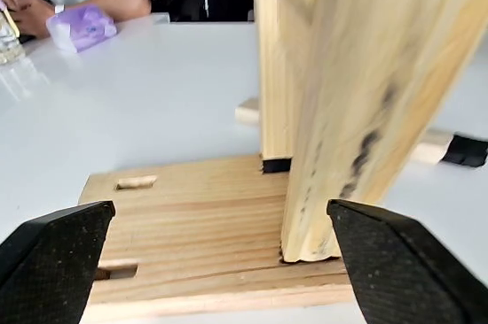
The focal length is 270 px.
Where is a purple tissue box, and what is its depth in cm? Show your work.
Location: (76, 28)
Opposite edges: (53, 39), (106, 15)
Span in the image = √((106 - 53)² + (39 - 15)²) = 58 px
Real span ≈ 13.2 cm
Distance from the camera = focal length · real span / span in the image = 270 · 13.2 / 58 = 61.4 cm
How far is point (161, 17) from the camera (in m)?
0.72
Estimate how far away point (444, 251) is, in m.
0.06
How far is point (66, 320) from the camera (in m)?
0.07
